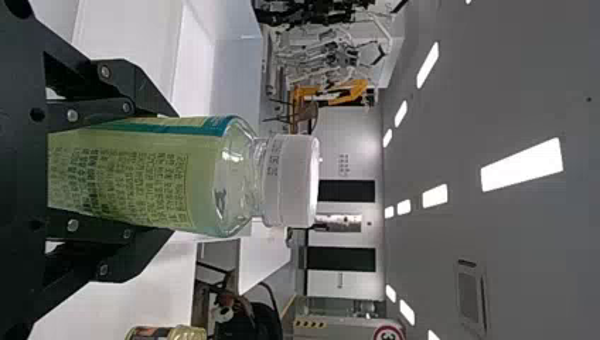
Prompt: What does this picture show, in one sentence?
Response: It shows a black gripper holding a white-capped bottle in a sideways view of an indoor workspace with white tables and ceiling lights.

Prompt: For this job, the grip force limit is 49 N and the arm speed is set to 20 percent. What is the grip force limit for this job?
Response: 49 N

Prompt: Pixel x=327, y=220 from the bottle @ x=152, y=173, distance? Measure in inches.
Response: ~276.7 in

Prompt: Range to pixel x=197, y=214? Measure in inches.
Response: ~4.6 in

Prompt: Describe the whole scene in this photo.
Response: A black gripper holds a clear bottle with a white cap and a yellowish-green label covered in printed text. The view is turned sideways, so the grey ceiling with its bright light panels is on the right. White tables, a yellow robot arm and other equipment can be seen in the background of the room.

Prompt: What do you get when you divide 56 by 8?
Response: Dividing 56 by 8 gives 7.

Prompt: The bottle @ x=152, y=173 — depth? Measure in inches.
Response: ~4.5 in

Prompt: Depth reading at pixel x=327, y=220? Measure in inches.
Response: ~276.4 in

